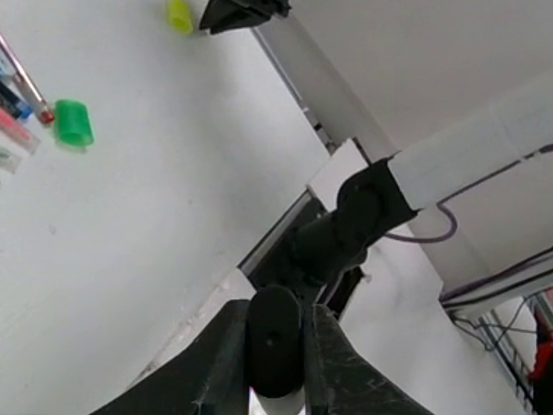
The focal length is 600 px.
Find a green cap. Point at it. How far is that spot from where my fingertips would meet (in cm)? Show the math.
Where the fingertips would meet: pixel (276, 313), depth ≈ 14.9 cm
Green cap: pixel (72, 125), depth ≈ 44.6 cm
Ahead = object depth − fingertip depth = 44.6 − 14.9 = 29.7 cm
Right of the fingertips ≈ -16.6 cm
Down from the fingertips ≈ -10.9 cm
Straight-line distance = √(ahead² + right² + down²) = √(29.7² + (-16.6)² + (-10.9)²) = 35.7 cm
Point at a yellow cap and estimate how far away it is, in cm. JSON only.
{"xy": [176, 8], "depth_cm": 64.3}
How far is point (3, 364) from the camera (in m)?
0.34
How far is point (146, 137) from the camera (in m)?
0.53
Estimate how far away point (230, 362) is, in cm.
10.4
